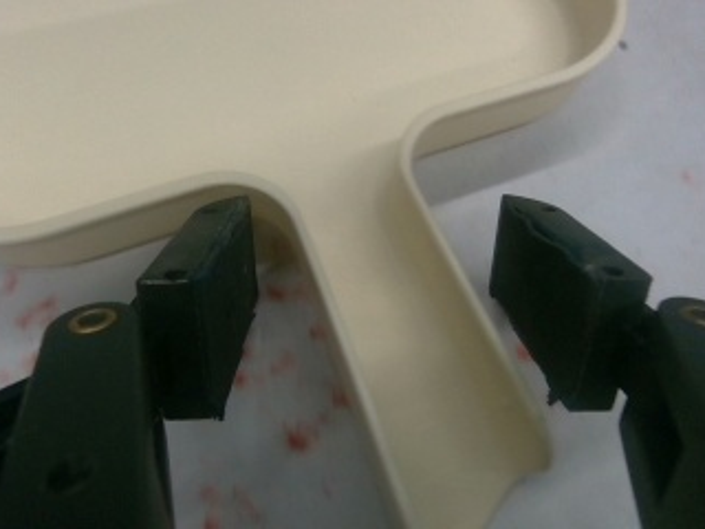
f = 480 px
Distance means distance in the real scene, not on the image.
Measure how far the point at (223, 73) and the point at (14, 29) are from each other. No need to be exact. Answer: 6 cm.
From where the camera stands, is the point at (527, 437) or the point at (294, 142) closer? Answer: The point at (527, 437).
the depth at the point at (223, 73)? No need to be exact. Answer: 13 cm.
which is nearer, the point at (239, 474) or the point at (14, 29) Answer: The point at (239, 474).
